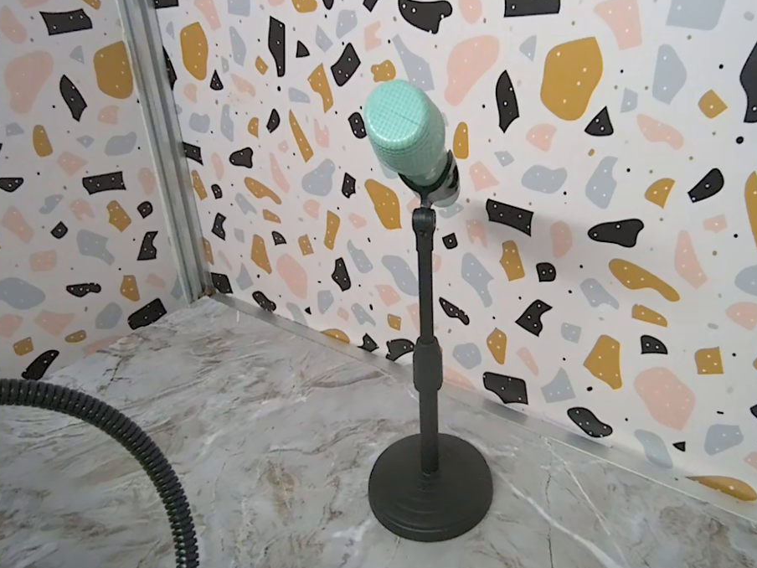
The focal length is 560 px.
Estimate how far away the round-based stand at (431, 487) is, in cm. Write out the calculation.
Actual span ≈ 11.2 cm
Edges: (368, 487), (491, 487)
Apparent span = 491 - 368 = 123 px
Distance from the camera = focal length · actual span / apparent span = 560 · 11.2 / 123 = 51.0 cm
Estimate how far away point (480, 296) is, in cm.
63.2
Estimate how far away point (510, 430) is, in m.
0.596
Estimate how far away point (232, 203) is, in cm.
79.8
